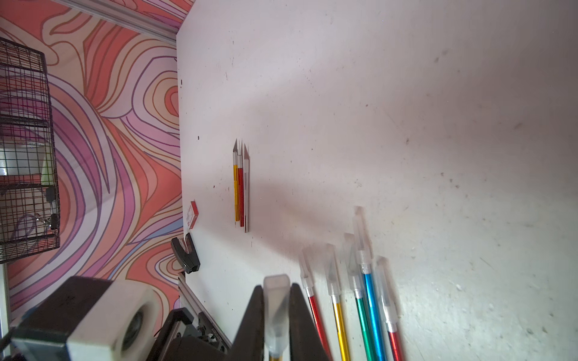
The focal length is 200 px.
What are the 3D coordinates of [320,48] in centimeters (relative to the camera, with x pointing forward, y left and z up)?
(22.0, -4.5, 13.4)

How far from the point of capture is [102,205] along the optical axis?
55.3cm

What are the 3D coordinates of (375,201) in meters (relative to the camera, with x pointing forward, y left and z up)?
(0.182, -0.087, -0.018)

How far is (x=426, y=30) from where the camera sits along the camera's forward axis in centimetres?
14.9

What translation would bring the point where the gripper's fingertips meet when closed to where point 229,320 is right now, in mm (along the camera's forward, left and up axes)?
(313, 101, -213)

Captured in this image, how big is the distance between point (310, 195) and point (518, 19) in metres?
0.19

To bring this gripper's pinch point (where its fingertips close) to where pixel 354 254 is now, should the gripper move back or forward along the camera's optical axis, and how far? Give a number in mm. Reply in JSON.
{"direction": "forward", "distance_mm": 101}

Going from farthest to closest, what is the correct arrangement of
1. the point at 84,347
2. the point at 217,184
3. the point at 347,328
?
1. the point at 217,184
2. the point at 347,328
3. the point at 84,347

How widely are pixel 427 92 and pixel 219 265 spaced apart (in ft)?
1.44

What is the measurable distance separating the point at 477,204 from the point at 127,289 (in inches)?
8.59

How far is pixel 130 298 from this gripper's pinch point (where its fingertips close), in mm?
80

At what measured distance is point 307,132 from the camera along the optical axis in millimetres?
237

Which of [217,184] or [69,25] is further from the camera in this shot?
[69,25]

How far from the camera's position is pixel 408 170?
0.530ft

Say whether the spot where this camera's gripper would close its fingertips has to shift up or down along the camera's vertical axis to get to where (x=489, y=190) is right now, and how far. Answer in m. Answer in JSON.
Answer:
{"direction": "up", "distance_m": 0.044}

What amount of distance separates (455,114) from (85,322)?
0.786ft

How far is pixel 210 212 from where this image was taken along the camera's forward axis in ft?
1.51

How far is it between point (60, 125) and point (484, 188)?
77.5 cm

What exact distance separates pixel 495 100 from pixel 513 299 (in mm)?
114

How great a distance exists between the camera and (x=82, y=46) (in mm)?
516

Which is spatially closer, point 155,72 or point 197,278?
point 197,278

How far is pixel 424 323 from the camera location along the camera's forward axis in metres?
0.16

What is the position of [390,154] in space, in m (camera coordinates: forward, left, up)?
(0.171, -0.094, 0.021)

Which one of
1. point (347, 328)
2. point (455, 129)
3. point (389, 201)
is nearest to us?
point (455, 129)

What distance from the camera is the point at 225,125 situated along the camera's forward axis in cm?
38.8

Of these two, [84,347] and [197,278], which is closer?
[84,347]

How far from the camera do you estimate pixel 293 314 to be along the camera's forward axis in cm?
7.5
